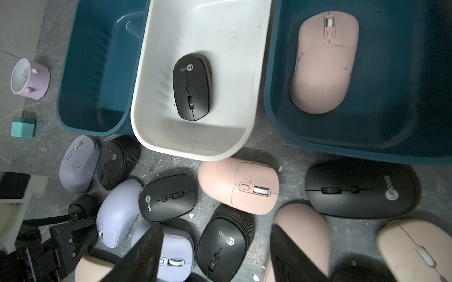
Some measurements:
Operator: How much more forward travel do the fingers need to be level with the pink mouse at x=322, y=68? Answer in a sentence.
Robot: The forward offset of the pink mouse at x=322, y=68 from the gripper's fingertips along the gripper's pointing direction is 12.1 cm.
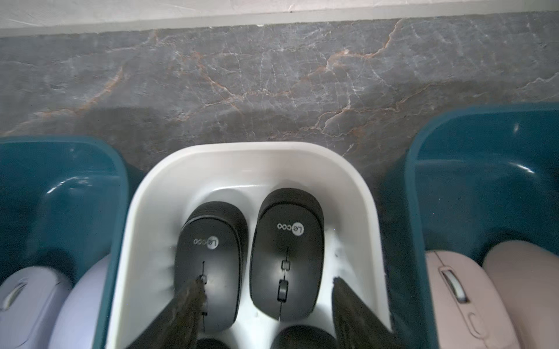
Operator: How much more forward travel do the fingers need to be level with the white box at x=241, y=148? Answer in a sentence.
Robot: The forward offset of the white box at x=241, y=148 from the gripper's fingertips along the gripper's pointing direction is 6.9 cm.
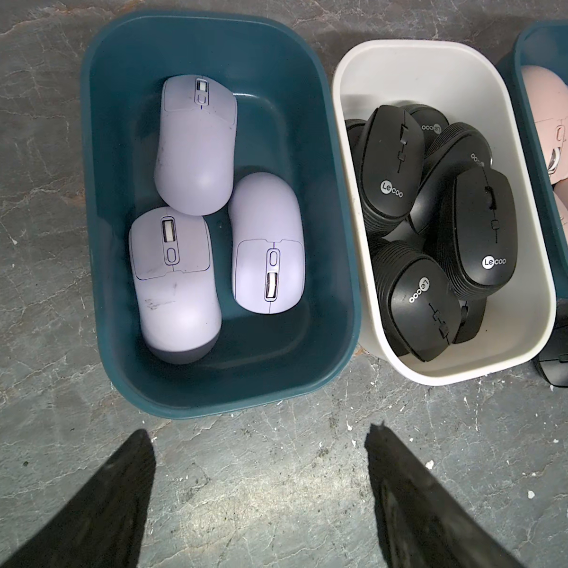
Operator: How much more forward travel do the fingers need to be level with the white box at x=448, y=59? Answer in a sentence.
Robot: The forward offset of the white box at x=448, y=59 from the gripper's fingertips along the gripper's pointing direction is 25.5 cm.
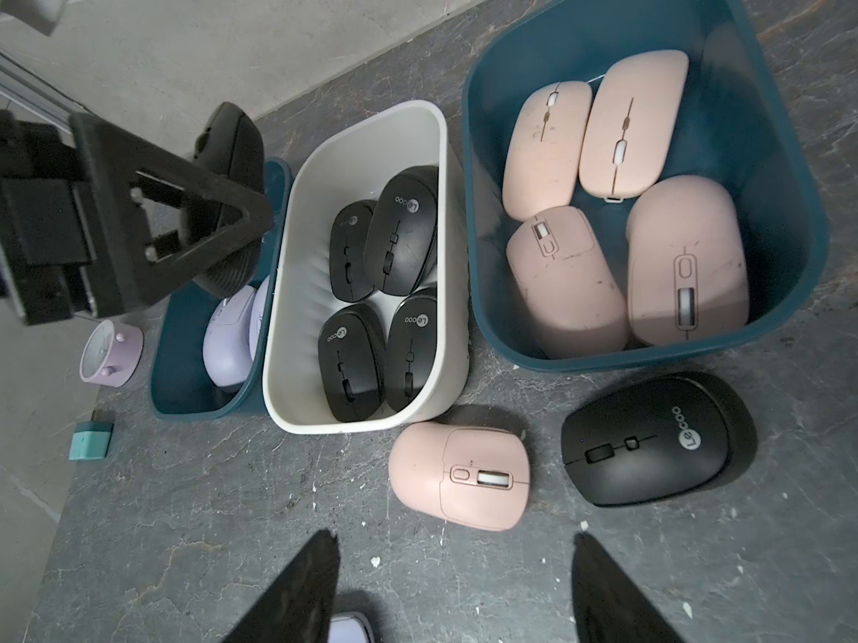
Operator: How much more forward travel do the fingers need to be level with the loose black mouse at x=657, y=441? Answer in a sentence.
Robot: The forward offset of the loose black mouse at x=657, y=441 from the gripper's fingertips along the gripper's pointing direction is 9.1 cm.
